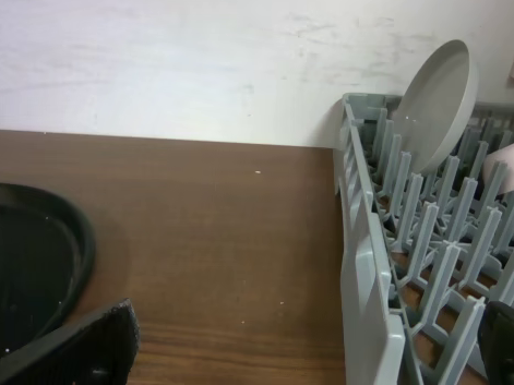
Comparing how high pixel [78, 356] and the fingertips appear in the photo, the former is lower.
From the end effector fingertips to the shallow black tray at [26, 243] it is 387 mm.
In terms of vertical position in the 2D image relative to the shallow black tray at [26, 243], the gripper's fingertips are further down.
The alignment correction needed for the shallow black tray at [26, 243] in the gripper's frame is 284 mm left and 130 mm down.
